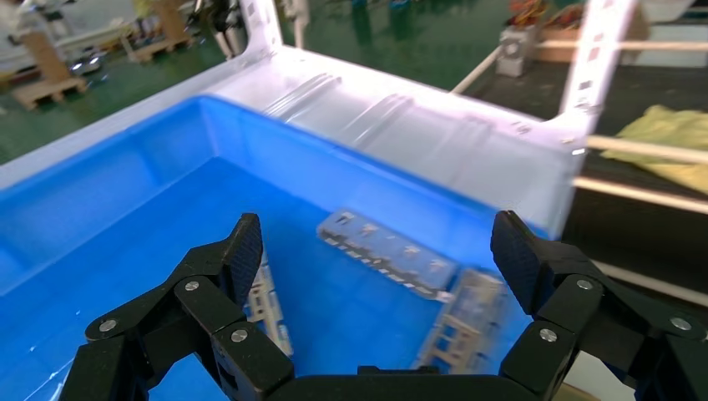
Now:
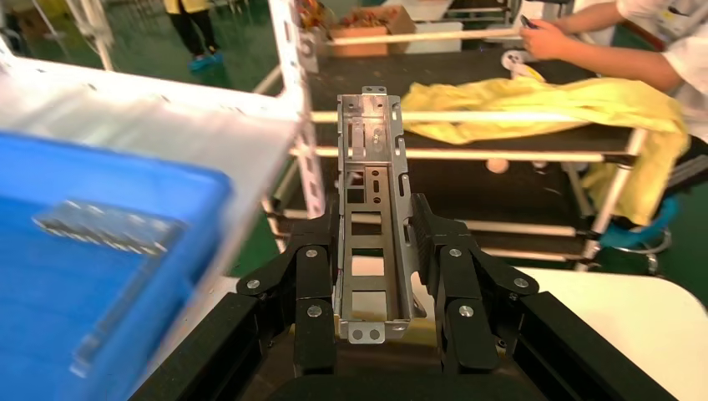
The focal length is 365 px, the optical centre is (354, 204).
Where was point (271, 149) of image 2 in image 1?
[542, 184]
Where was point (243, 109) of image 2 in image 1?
[497, 126]
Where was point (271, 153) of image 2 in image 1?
[543, 189]
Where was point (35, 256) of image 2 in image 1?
[316, 267]
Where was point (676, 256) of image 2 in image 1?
out of view
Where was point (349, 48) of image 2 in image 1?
[560, 52]
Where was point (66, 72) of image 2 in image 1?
[319, 62]
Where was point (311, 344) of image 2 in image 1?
on the gripper
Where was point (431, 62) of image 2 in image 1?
[671, 77]
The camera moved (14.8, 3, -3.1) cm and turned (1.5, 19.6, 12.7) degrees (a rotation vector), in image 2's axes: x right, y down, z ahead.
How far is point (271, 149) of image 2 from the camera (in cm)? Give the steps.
Match in image 1: (542, 184)
Lens distortion: small
Without the rotation = (542, 184) rotated by (-1.5, -19.6, -12.7) degrees = (397, 171)
Parallax in x = 397 - 271 = 126 px
Pixels from centre = 397 - 354 = 43 px
Depth = (focal length × move right - pixels from centre × move ahead) / parallax = (365 × 14.8 - 43 × (-3.1)) / 126 = (5402 - (-133.3)) / 126 = 5535.3 / 126 = 43.9 cm
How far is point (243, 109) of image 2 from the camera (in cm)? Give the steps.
Match in image 1: (497, 126)
Lens distortion: small
Without the rotation = (497, 126) rotated by (-1.5, -19.6, -12.7) degrees = (348, 126)
Parallax in x = 348 - 243 = 105 px
Pixels from centre = 348 - 354 = -6 px
Depth = (focal length × move right - pixels from centre × move ahead) / parallax = (365 × 14.8 - (-6) × (-3.1)) / 105 = (5402 - 18.6) / 105 = 5383.4 / 105 = 51.3 cm
